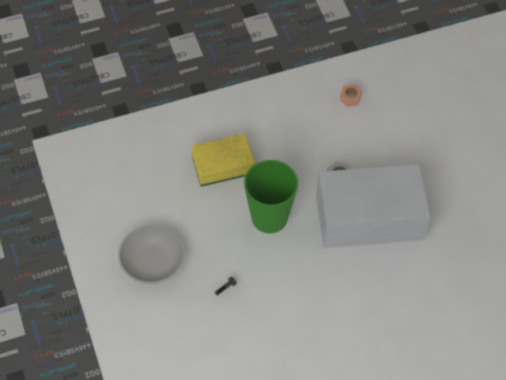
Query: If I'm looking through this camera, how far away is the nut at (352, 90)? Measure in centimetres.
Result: 191
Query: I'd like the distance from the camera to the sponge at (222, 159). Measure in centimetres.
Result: 181
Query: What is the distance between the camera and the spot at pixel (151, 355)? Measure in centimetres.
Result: 168
